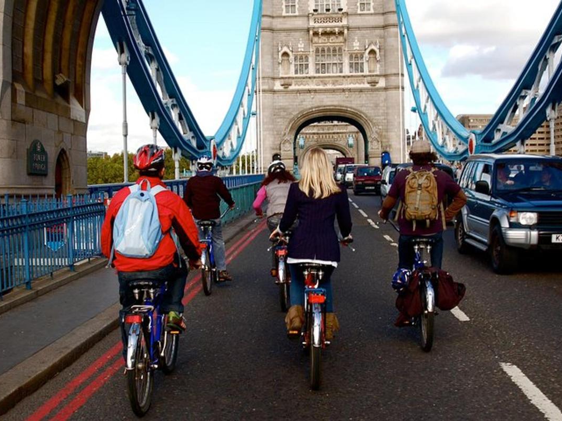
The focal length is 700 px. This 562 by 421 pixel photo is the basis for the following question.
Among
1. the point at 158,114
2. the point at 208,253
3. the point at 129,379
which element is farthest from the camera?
the point at 158,114

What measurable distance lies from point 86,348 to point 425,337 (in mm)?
2826

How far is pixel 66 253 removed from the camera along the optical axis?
9.90m

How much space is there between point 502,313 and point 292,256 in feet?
10.5

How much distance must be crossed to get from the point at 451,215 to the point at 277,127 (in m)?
56.7

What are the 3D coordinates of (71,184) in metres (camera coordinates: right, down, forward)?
(-4.46, -0.56, 14.80)

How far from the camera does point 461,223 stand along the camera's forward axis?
12323 millimetres

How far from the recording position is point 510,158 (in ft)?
36.0

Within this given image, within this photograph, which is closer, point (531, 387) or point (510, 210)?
point (531, 387)

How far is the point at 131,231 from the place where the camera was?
4.24 m

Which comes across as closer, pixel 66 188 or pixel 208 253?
pixel 208 253

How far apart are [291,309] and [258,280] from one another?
186 inches

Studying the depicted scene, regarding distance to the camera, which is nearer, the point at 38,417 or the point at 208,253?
the point at 38,417

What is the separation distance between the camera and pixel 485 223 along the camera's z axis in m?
10.5

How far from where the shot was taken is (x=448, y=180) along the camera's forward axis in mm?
5977

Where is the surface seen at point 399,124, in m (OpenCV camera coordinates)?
(10.42, -7.58, 61.25)

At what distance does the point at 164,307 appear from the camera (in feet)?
15.6

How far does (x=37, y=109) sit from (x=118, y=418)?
10.0m

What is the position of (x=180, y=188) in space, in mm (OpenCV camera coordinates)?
(-2486, -543, 17267)

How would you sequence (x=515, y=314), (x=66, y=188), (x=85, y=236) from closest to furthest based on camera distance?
(x=515, y=314) → (x=85, y=236) → (x=66, y=188)

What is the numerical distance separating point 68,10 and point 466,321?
1145 cm

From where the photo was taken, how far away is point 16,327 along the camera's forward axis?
6.50 metres

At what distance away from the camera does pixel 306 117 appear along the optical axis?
6239 centimetres
